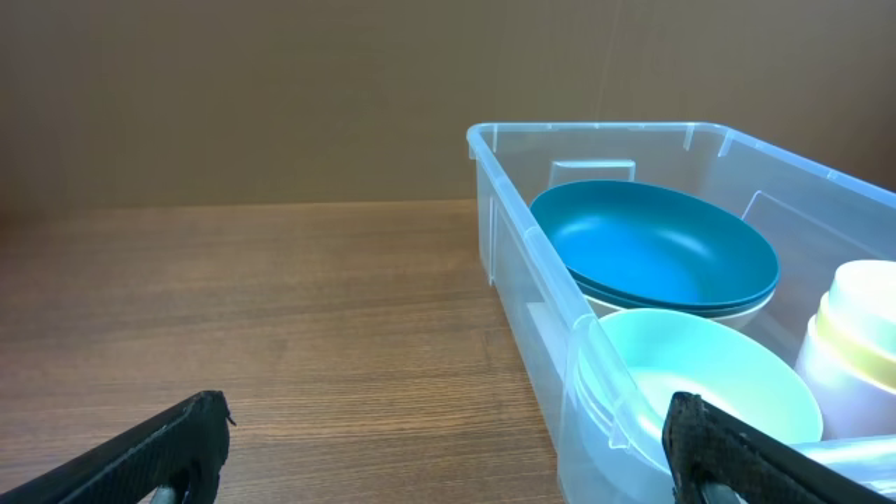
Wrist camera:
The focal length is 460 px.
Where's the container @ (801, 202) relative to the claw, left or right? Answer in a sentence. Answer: With respect to the fingers, the container @ (801, 202) is located on the right.
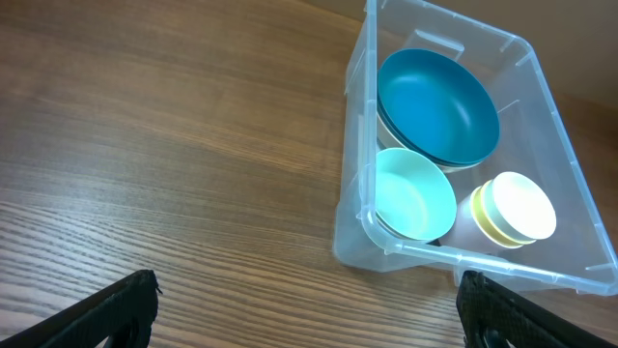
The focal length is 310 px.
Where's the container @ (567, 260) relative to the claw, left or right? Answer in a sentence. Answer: With respect to the fingers, the container @ (567, 260) is located on the right.
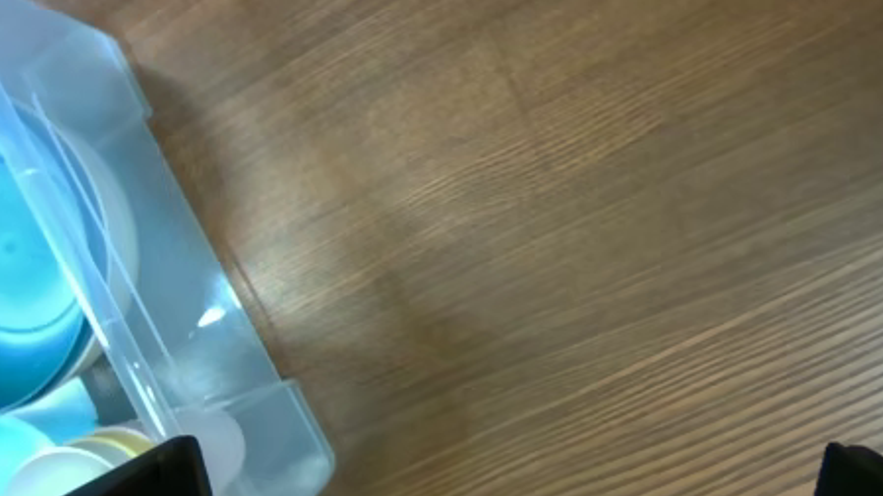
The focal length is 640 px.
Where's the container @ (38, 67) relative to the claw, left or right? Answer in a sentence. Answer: With respect to the fingers, the container @ (38, 67) is located on the left.
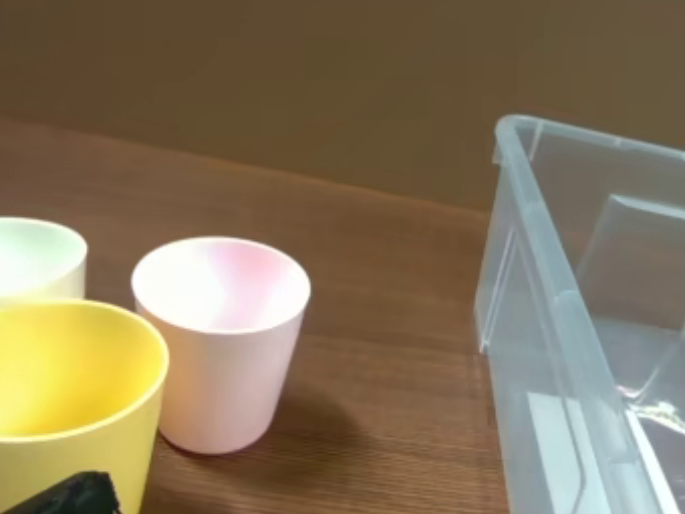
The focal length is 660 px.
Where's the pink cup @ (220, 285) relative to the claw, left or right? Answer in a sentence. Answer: With respect to the fingers, the pink cup @ (220, 285) is located on the left.
